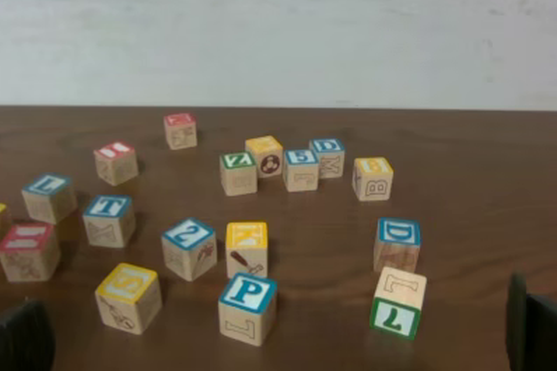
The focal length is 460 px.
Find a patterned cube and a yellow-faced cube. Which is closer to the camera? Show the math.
Patterned cube: pixel (188, 240), depth: about 33.4 cm
Yellow-faced cube: pixel (371, 177), depth: about 42.6 cm
Comparison: 33.4 < 42.6
Answer: patterned cube
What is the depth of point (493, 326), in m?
0.313
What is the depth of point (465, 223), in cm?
41.4
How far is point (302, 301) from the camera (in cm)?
32.8
